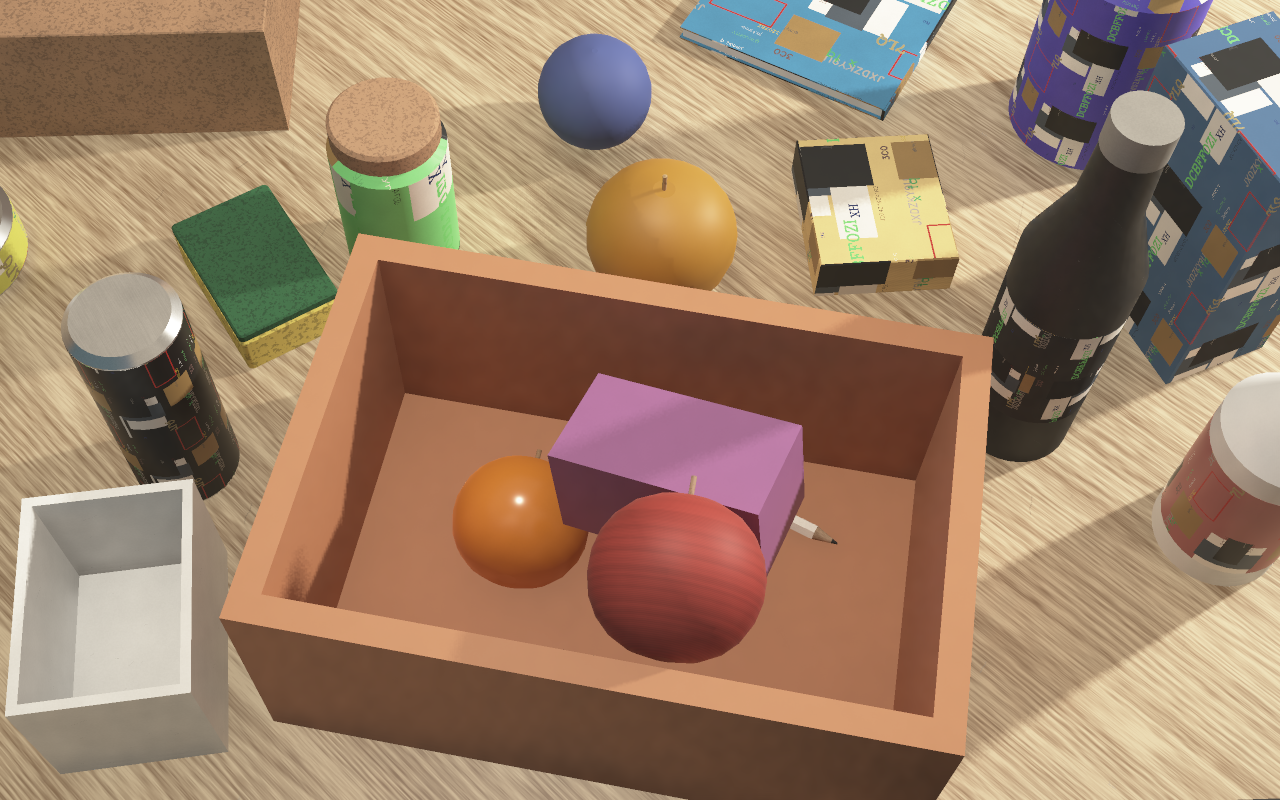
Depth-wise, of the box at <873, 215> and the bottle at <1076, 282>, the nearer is the bottle.
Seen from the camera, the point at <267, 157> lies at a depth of 88 cm.
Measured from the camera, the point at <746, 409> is 74 cm away.
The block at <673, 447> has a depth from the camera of 65 cm.
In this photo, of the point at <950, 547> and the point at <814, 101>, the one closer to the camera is the point at <950, 547>.
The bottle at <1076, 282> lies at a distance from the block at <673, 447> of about 19 cm.
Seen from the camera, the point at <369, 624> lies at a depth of 60 cm.
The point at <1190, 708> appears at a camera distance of 71 cm.
